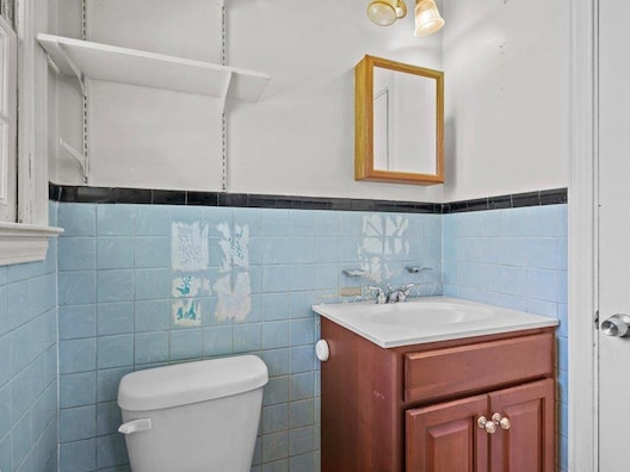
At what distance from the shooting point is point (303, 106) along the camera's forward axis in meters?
1.48

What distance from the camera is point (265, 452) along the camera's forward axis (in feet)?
4.57

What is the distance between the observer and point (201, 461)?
3.54 ft

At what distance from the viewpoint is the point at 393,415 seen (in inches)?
38.2

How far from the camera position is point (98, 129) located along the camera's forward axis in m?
1.22

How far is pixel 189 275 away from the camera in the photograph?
1303 mm

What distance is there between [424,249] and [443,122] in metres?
0.60

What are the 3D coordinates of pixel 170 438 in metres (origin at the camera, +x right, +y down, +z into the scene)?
(-0.42, 0.59, 1.04)

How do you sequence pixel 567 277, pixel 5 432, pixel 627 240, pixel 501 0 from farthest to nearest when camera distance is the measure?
pixel 501 0, pixel 567 277, pixel 627 240, pixel 5 432

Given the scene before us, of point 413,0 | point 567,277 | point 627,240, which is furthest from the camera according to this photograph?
point 413,0

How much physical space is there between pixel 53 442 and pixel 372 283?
1.25m

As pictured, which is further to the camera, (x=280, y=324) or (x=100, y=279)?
(x=280, y=324)

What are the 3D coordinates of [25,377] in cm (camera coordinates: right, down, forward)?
(-73, 36, 92)

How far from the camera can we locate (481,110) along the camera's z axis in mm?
1507

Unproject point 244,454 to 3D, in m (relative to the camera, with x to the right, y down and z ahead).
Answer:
(-0.23, 0.70, 1.14)

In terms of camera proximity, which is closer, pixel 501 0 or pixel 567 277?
pixel 567 277

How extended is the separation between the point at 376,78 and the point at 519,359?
122 cm

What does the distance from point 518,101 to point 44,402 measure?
1.89 m

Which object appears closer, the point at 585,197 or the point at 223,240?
the point at 585,197

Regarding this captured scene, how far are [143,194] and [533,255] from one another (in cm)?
144

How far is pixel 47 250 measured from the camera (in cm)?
105

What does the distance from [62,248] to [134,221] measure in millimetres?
225

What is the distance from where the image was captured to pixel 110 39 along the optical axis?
4.07 feet
